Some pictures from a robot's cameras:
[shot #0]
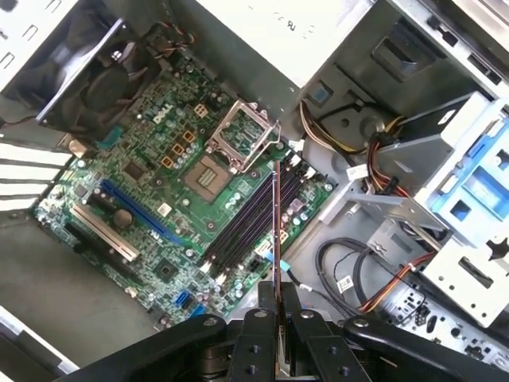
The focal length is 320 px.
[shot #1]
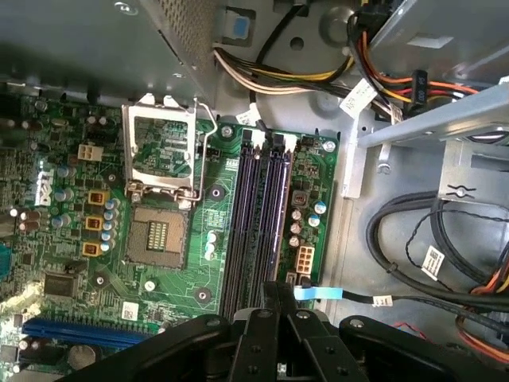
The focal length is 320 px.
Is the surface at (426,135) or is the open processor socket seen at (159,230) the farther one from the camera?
open processor socket seen at (159,230)
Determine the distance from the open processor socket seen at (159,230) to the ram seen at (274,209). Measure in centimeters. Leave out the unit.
8.3
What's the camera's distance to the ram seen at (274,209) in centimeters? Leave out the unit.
21.6
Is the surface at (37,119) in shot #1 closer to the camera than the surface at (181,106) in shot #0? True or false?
True
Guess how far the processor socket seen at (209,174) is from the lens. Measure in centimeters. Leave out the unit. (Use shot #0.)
35.1
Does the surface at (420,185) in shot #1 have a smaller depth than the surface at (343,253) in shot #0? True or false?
True
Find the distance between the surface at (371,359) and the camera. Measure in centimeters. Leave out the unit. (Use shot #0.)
10.0
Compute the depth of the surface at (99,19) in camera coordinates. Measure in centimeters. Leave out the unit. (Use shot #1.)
10.1
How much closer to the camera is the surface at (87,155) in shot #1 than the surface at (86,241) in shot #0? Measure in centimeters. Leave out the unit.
13.5
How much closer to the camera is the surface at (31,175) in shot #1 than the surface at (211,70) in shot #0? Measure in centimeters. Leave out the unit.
12.8
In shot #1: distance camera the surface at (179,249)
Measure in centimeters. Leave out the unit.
22.2
